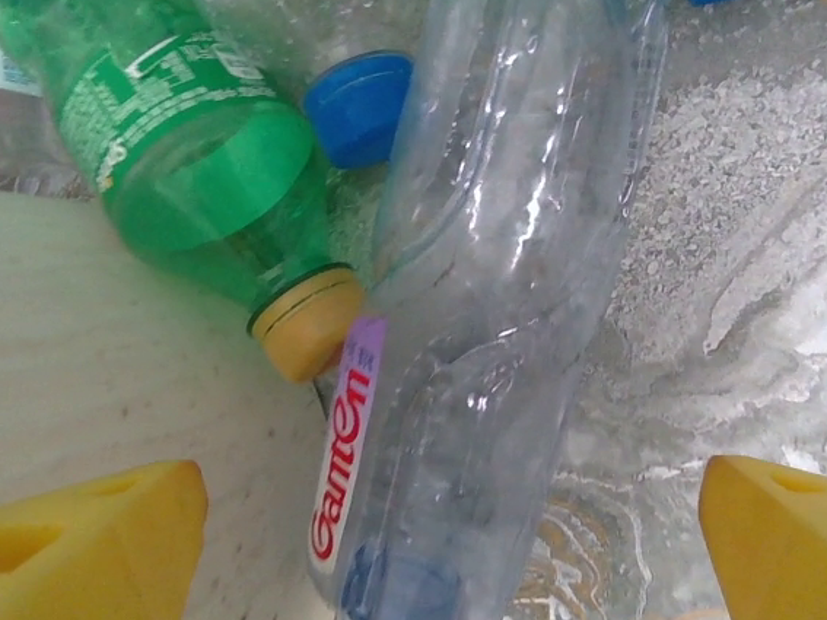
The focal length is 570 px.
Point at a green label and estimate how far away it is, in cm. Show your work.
Location: (118, 111)
Endpoints: (69, 147), (239, 55)
Span in pixels = √((239 - 69)² + (147 - 55)²) = 193 px
True span ≈ 5.1 cm
Depth = focal length · true span / span in pixels = 570 · 5.1 / 193 = 15.1 cm
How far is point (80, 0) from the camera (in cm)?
15.5
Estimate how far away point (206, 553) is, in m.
0.14
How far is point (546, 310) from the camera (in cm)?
11.9
